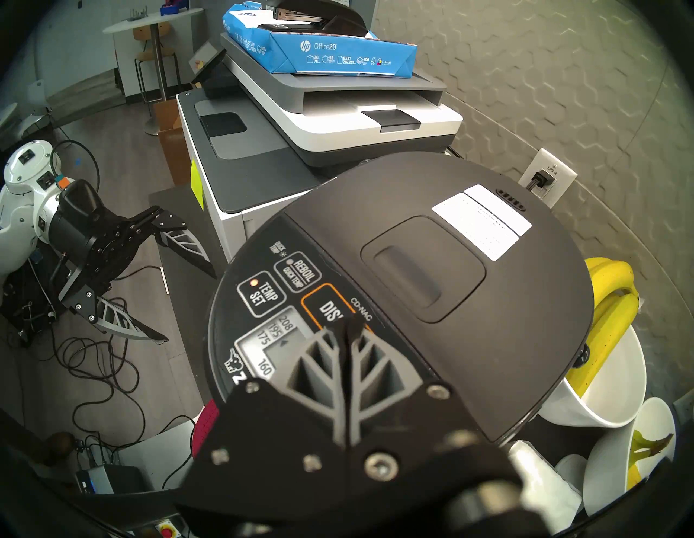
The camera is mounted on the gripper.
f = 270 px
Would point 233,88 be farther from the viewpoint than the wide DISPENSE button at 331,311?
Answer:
Yes.
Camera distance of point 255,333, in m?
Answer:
It's roughly 0.117 m from the lens.
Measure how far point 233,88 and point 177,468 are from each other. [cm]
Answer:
approx 122.5 cm
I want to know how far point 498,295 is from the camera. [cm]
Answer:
Point 498,295 sits about 14.0 cm away.
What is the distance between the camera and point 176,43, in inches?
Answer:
I'd say 91.6 in.
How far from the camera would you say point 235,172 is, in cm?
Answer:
Estimated at 33.8 cm.
